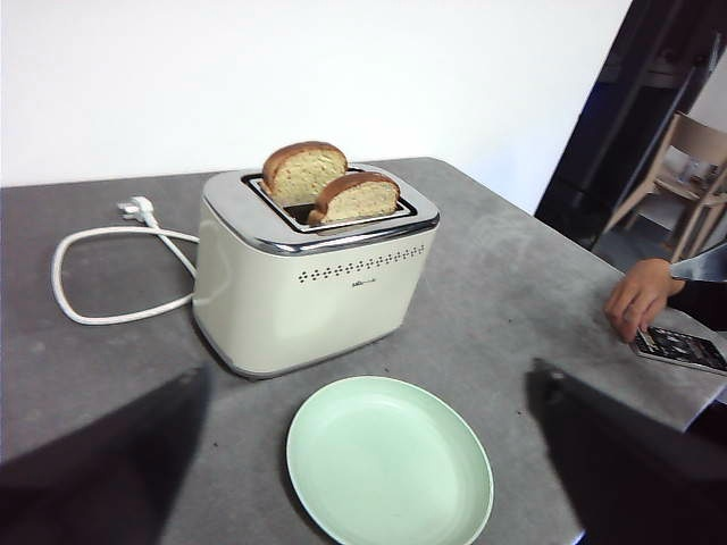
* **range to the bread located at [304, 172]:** 21.3 in.
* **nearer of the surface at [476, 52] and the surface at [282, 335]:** The surface at [282, 335].
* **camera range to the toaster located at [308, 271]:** 18.8 in.
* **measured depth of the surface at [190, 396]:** 4.6 in.
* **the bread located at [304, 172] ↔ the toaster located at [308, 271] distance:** 4.9 in.
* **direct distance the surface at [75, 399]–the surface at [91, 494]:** 18.5 in.
